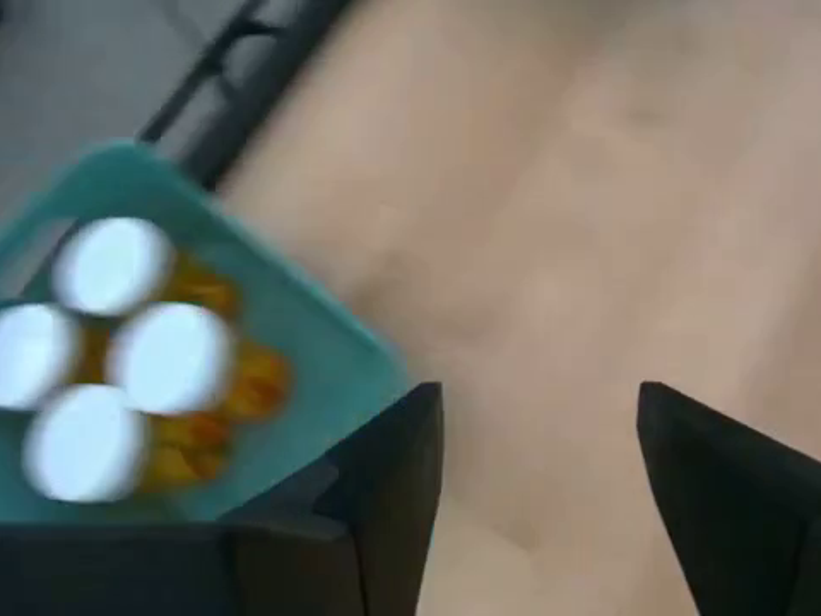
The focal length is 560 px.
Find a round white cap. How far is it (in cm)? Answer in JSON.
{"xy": [84, 456], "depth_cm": 20.8}
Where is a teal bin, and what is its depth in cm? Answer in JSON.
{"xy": [122, 182], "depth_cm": 25.1}
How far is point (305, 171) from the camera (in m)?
0.314
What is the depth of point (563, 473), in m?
0.243
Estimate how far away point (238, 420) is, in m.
0.269
